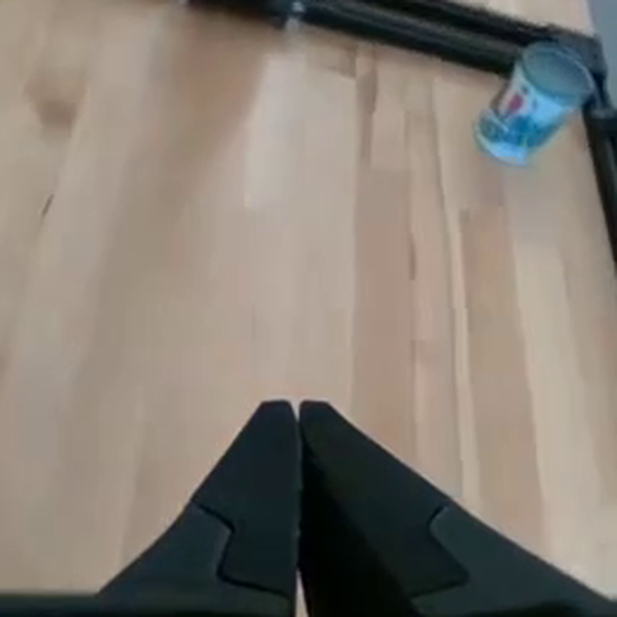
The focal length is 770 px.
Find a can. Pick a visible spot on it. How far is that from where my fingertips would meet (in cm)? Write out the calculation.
Where the fingertips would meet: pixel (285, 444), depth ≈ 10.9 cm
Can: pixel (549, 88), depth ≈ 64.2 cm
Forward = object depth − fingertip depth = 64.2 − 10.9 = 53.3 cm
Right of the fingertips ≈ 27.5 cm
Down from the fingertips ≈ -20.8 cm
Total distance = √(forward² + right² + down²) = √(53.3² + 27.5² + (-20.8)²) = 63.5 cm
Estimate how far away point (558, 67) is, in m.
0.66
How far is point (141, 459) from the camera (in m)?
0.48
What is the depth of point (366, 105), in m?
0.70
